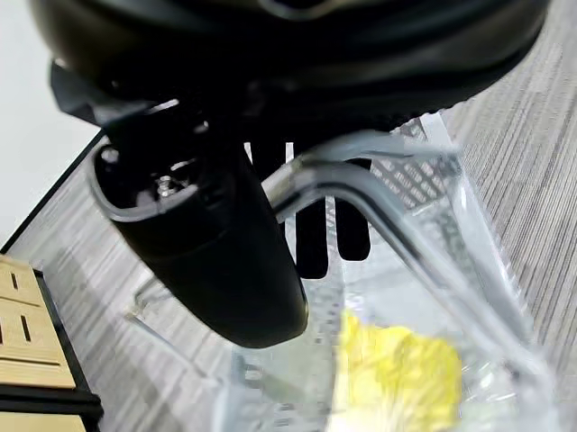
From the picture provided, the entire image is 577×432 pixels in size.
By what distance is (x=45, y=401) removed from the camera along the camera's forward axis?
0.832 meters

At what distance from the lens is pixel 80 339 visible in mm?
1266

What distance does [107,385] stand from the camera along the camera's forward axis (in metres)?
1.014

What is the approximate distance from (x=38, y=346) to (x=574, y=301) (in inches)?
63.91

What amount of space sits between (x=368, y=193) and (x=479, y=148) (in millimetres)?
780

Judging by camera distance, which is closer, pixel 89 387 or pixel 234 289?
pixel 234 289

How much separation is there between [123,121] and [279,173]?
4.5cm

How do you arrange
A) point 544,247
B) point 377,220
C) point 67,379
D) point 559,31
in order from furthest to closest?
point 67,379
point 559,31
point 544,247
point 377,220

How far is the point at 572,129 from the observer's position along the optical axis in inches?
23.63

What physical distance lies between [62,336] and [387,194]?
163.2cm

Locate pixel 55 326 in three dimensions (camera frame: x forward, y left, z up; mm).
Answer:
(1275, 1093, -477)

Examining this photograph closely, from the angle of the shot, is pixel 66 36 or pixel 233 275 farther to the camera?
pixel 233 275

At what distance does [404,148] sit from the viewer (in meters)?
0.099

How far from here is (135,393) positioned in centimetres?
92.3

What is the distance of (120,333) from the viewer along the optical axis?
1134mm

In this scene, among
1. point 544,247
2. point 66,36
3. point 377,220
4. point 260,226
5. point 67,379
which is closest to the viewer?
point 66,36

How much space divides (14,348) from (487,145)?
1.652 m

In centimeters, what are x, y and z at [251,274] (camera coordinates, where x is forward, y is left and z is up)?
(7.0, 0.9, -1.3)

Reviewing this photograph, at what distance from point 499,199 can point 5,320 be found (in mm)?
1755

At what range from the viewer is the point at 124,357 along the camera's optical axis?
40.92 inches

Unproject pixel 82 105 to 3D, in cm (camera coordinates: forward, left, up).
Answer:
(5.6, 4.2, 2.5)

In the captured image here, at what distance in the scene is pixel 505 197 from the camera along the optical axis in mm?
611

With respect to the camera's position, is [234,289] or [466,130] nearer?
[234,289]
